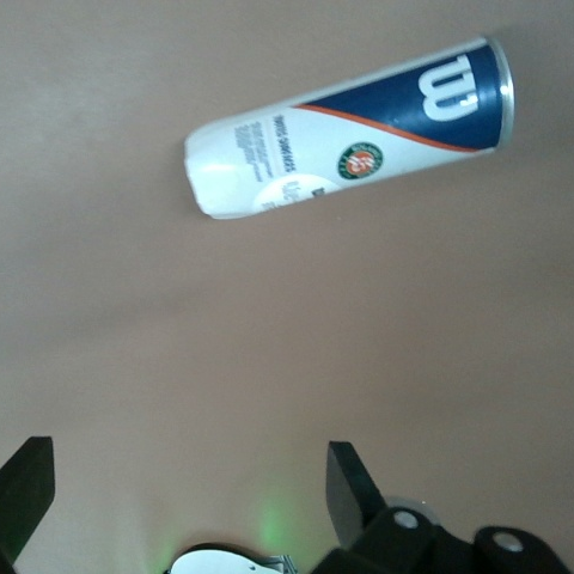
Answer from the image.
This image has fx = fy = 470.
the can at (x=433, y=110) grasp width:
6.8cm
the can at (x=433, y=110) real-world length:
21.0cm
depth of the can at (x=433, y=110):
28.7cm
